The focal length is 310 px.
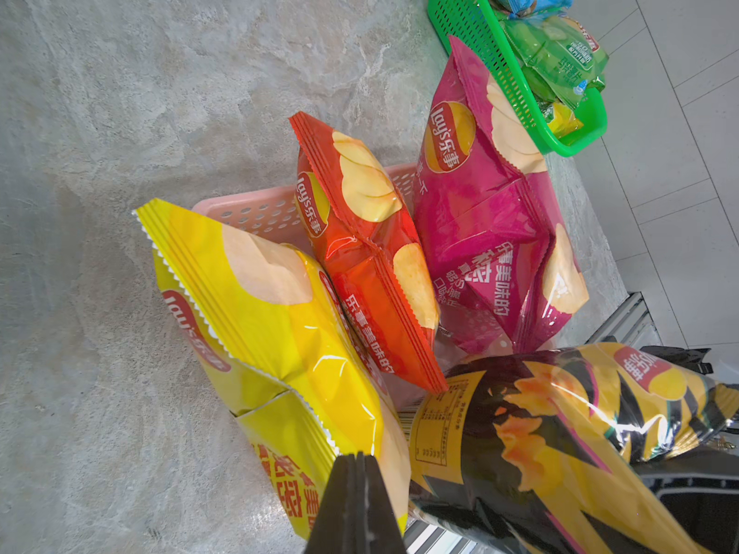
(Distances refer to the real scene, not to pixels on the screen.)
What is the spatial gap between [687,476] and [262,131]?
40.7cm

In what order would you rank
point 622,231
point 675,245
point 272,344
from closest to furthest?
point 272,344, point 675,245, point 622,231

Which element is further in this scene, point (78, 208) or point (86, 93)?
point (86, 93)

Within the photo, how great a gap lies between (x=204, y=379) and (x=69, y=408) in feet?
0.28

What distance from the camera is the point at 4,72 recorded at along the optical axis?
0.784 feet

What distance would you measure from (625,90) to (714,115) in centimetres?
15.0

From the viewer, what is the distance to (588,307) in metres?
0.61

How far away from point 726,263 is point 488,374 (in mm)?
775

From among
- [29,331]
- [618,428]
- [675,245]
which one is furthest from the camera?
[675,245]

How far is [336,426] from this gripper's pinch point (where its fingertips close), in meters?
0.03

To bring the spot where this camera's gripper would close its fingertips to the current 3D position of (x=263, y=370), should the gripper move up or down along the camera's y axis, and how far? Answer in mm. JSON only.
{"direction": "up", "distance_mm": 21}

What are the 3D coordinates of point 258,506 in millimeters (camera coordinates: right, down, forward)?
(-95, 182, 252)

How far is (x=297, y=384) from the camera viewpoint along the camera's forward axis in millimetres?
118

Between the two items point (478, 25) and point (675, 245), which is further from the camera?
point (675, 245)

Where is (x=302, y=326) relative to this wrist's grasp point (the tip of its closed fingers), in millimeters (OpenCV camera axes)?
(-24, -36, 29)

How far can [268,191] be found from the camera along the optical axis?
23.7 cm

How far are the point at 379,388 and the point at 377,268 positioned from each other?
0.07 metres

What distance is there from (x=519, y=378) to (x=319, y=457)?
113 mm

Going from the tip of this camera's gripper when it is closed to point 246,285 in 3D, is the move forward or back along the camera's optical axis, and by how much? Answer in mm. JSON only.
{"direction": "forward", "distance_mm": 22}

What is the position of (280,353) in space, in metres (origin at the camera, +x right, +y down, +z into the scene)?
(-0.035, 0.028, 0.117)

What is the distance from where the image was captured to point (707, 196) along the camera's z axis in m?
0.63

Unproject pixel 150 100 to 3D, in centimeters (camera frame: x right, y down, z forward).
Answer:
(-20.6, -15.5, 29.0)

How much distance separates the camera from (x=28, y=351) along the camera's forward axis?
0.21 meters

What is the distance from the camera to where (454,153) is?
0.737 ft

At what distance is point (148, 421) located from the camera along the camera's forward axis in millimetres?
229

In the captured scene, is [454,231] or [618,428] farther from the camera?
[454,231]

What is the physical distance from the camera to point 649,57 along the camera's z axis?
0.64 m
